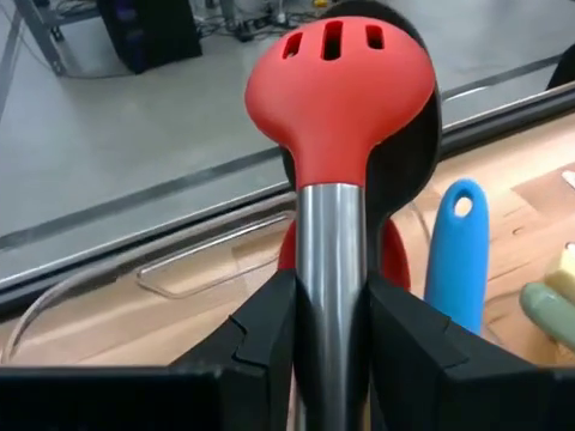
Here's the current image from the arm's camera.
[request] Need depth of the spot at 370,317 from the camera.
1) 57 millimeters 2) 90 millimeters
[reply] 2) 90 millimeters
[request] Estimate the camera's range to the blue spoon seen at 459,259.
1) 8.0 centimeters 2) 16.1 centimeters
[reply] 2) 16.1 centimeters
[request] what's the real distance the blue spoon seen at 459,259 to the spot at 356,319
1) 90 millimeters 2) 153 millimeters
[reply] 1) 90 millimeters
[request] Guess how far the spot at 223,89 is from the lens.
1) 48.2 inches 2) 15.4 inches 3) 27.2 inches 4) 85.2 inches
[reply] 4) 85.2 inches
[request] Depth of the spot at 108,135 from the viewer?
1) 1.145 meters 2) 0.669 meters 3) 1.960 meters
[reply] 3) 1.960 meters
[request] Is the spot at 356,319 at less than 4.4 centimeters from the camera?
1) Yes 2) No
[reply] 2) No
